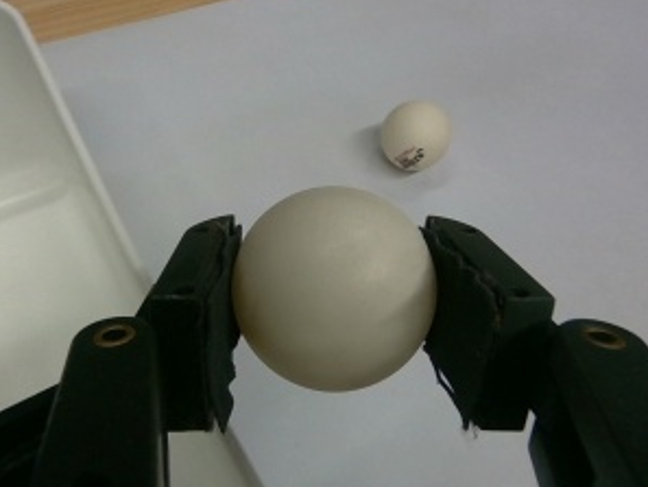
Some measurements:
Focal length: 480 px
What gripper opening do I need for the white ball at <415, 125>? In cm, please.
Around 3.9cm.
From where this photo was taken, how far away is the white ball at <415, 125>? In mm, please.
Around 263mm.
